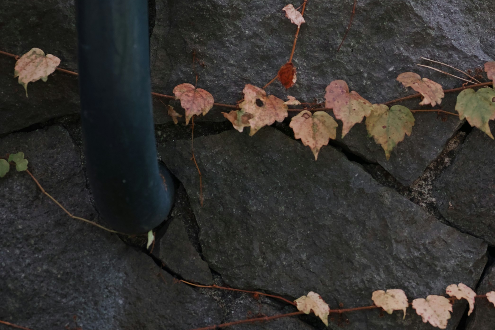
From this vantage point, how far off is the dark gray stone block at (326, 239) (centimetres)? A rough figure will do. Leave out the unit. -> 71
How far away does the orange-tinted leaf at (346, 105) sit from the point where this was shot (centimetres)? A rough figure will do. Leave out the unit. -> 71
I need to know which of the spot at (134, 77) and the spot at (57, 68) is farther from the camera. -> spot at (57, 68)
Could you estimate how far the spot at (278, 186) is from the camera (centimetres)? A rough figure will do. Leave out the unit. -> 72
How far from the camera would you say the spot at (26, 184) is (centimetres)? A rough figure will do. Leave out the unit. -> 71
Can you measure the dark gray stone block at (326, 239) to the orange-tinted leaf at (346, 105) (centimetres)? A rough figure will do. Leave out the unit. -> 12
